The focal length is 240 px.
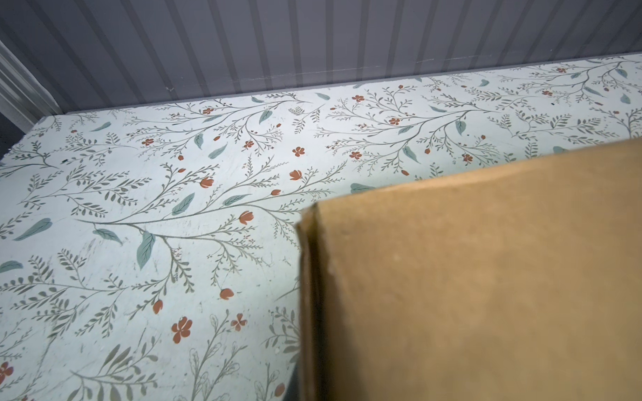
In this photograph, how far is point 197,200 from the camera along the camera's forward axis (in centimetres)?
26.8

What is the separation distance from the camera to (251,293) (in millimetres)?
206

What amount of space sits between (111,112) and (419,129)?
0.473 metres

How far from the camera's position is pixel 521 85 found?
383 mm

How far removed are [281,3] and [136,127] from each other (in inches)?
10.79

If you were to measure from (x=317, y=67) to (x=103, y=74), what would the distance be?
35.1 centimetres

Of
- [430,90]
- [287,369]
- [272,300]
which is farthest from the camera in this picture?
[430,90]

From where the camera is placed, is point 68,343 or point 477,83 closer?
point 68,343

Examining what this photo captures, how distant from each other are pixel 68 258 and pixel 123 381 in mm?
137

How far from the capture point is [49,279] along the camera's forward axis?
0.220 metres

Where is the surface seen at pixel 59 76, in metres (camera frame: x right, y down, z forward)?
(-0.416, -0.185, 0.381)

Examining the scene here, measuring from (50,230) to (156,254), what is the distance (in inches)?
5.04

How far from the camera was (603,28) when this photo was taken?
1.433 ft

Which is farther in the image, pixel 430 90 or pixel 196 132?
pixel 430 90

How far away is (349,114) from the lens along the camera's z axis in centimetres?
35.3

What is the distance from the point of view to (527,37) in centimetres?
43.1

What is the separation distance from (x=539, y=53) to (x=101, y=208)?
0.753m

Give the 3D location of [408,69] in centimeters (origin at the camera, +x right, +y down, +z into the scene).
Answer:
(16.7, -23.3, 44.7)

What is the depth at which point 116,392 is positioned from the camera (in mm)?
169

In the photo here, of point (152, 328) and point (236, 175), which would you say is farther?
point (236, 175)

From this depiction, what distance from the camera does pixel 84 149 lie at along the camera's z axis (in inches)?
12.84

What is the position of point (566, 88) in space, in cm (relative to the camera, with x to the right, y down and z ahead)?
(39.7, -16.9, 37.4)

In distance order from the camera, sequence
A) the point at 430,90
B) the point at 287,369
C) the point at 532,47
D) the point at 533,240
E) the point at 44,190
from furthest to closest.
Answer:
the point at 532,47
the point at 430,90
the point at 44,190
the point at 287,369
the point at 533,240
